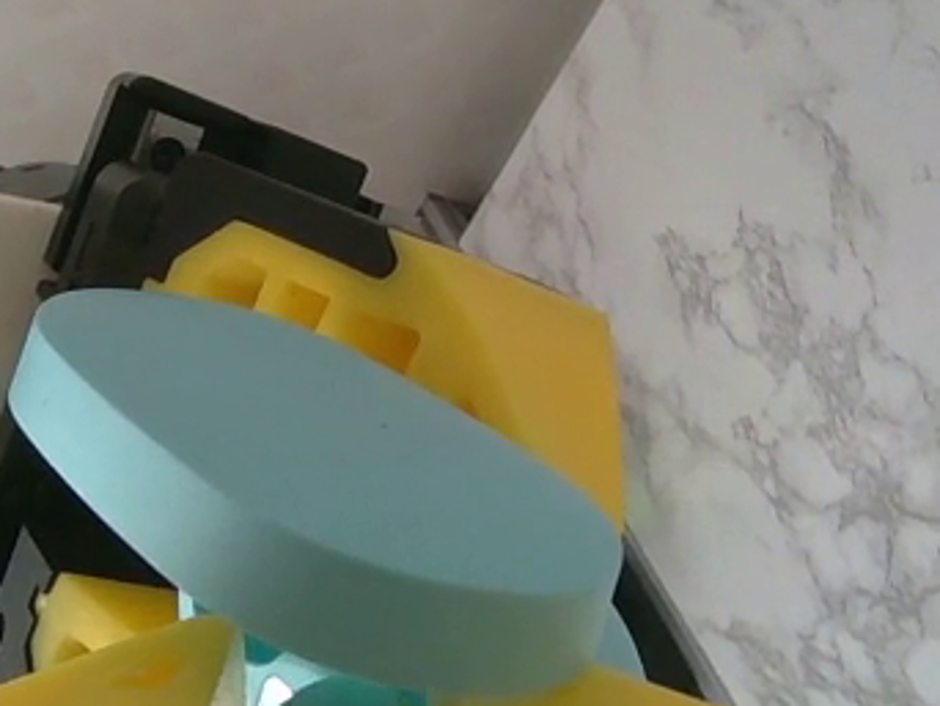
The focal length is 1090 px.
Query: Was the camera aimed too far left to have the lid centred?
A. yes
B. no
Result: B.
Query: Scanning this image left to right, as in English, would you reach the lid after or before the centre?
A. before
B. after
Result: A.
